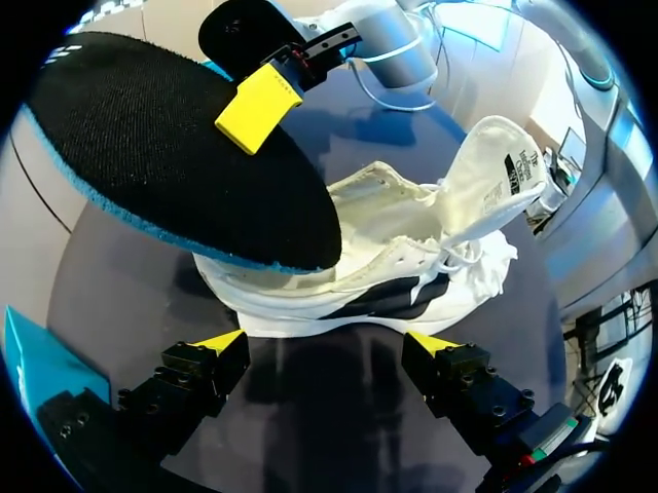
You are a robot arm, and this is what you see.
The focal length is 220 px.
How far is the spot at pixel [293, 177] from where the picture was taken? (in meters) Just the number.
0.090

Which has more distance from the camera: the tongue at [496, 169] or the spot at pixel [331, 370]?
spot at pixel [331, 370]

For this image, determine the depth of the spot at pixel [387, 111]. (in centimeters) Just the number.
42.0

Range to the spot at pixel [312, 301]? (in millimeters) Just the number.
116

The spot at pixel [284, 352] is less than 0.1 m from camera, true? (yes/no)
no

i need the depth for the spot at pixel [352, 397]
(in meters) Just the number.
0.154

